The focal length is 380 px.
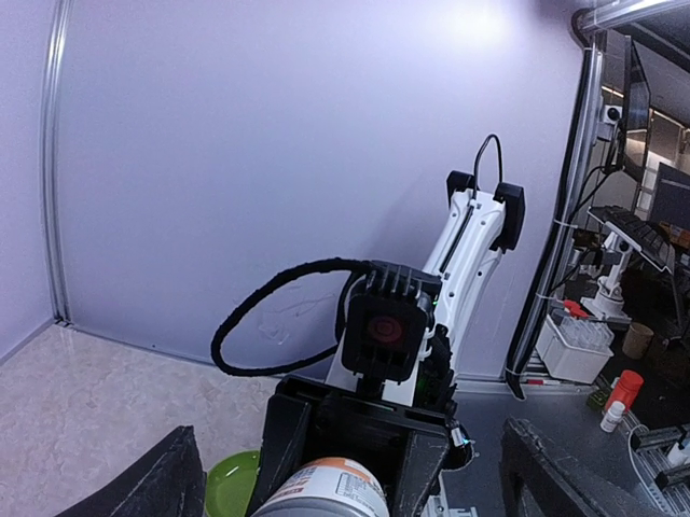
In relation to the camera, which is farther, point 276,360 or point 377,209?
point 276,360

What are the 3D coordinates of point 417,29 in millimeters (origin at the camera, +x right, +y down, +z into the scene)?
(118, -377, 543)

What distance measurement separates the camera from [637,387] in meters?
0.564

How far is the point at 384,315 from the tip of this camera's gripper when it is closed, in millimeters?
75

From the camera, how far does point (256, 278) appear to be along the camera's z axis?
69.2 cm

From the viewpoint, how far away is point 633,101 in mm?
478

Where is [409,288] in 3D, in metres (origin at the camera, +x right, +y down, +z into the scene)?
(0.027, 0.013, 0.164)

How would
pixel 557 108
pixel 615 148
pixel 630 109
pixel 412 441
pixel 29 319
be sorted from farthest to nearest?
pixel 29 319 > pixel 557 108 > pixel 630 109 > pixel 615 148 > pixel 412 441

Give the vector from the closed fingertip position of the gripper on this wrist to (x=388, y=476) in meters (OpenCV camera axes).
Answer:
(0.020, 0.060, 0.077)

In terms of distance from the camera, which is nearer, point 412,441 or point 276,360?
point 412,441

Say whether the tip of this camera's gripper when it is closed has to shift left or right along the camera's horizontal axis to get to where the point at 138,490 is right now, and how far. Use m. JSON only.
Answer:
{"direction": "left", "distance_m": 0.044}

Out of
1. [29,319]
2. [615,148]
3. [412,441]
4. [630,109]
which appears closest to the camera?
[412,441]

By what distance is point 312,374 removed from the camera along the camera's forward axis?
0.719 metres

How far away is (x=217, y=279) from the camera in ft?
2.280

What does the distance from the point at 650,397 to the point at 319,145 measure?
2.658 meters

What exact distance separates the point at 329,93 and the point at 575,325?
0.698 m

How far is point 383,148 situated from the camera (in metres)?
0.610

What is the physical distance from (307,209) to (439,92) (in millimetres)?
299

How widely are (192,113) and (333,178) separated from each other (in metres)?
0.276

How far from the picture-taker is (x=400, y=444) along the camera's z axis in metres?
0.176

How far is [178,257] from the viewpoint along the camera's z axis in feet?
2.241

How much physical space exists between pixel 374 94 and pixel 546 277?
0.454 meters

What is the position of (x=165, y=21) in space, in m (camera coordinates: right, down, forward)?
(-0.325, -0.427, 0.538)

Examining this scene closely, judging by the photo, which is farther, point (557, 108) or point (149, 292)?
point (149, 292)

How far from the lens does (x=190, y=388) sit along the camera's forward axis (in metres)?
0.591

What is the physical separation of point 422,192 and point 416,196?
12 millimetres

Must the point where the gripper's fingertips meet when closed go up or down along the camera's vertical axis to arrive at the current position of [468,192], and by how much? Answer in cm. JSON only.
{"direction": "up", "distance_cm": 12.6}
